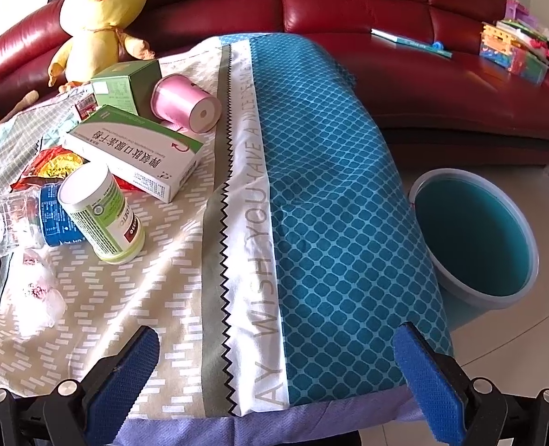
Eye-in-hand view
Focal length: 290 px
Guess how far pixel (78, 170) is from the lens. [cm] Depth: 19.8 cm.
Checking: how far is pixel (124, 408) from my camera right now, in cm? 6.9 cm, roughly.
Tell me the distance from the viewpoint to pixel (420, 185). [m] Looks like 0.375 m.
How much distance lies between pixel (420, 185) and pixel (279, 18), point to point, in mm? approx 963 mm
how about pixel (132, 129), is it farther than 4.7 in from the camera Yes.
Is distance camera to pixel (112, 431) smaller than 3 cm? No.
